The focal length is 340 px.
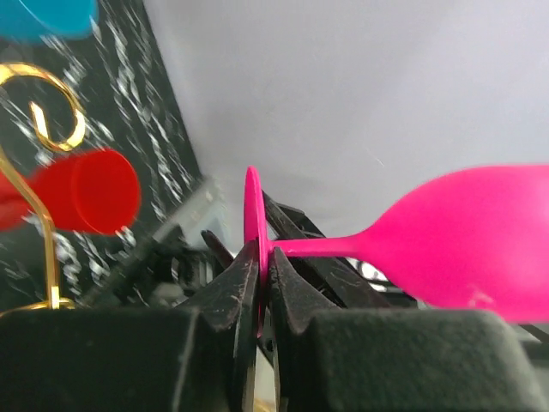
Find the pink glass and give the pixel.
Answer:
(464,245)

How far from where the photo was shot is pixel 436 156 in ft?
2.132

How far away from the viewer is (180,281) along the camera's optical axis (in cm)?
57.2

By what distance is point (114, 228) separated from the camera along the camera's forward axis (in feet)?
1.117

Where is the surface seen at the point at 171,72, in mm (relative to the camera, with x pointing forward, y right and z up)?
(687, -198, 279)

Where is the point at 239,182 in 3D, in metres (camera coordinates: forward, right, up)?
(0.816, -0.069, 0.063)

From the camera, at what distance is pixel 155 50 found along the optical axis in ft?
2.110

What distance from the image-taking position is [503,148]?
60.6 centimetres

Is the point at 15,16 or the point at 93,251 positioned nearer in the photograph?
the point at 15,16

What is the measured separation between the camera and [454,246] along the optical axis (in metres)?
0.141

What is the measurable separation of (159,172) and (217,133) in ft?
0.568

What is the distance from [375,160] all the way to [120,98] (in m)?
0.493

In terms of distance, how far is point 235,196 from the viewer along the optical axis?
843mm

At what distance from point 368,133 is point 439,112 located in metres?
0.130

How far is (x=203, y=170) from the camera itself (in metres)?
0.806

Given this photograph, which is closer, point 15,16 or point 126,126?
point 15,16

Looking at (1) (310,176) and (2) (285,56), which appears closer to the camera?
(2) (285,56)

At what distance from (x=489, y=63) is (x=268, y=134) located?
0.410 m
